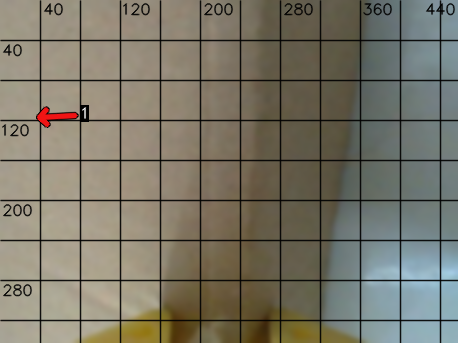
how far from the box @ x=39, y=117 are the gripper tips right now 6.8 centimetres
